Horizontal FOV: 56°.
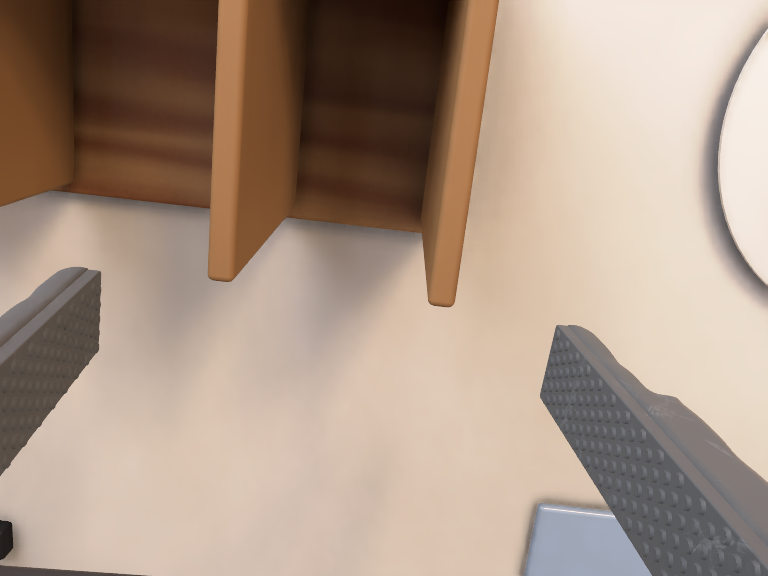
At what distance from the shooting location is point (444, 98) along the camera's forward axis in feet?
0.800

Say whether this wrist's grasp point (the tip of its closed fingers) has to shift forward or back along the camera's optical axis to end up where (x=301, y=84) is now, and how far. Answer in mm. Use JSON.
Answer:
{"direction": "forward", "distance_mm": 93}

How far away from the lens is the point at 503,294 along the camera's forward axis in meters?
0.343

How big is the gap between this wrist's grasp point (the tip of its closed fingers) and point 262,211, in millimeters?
60

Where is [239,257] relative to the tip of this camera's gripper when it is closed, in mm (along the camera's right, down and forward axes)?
(-28, -23, 7)

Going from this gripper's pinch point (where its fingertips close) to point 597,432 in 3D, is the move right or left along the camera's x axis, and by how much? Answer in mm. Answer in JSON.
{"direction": "right", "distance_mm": 67}

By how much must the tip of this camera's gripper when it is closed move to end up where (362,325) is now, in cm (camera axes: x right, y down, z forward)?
(0.5, 0.4, 14.3)

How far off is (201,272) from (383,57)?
5.18 inches

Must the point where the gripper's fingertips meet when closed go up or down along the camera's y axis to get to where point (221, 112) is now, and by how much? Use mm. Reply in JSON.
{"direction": "up", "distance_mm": 62}

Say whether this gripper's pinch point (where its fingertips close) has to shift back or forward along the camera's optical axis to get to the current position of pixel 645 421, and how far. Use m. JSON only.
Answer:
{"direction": "back", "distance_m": 0.053}

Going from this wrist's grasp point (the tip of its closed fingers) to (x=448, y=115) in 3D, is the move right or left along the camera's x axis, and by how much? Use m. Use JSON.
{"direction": "right", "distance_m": 0.034}

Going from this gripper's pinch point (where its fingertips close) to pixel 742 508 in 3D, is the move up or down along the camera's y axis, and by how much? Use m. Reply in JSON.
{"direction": "down", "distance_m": 0.024}

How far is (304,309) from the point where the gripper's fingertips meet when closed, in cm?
14.3

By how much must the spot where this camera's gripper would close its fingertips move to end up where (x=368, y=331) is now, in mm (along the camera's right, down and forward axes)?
(7, 7, 143)

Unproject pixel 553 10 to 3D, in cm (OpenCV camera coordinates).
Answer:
(7.2, -11.8, 30.6)

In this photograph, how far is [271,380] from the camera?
0.360 meters

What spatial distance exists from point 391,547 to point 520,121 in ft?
0.756

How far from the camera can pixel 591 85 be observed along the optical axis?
0.315 meters

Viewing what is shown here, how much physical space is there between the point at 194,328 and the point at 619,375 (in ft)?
0.762

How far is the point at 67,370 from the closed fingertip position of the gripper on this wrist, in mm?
70
